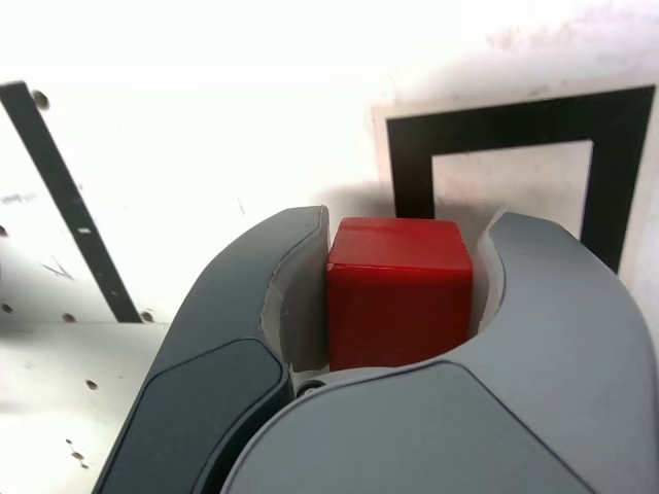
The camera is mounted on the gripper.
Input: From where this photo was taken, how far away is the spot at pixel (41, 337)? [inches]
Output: I'd say 11.5 in.
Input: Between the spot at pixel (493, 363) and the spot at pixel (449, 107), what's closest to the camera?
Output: the spot at pixel (493, 363)
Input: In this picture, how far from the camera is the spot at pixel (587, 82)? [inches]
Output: About 5.8 in.
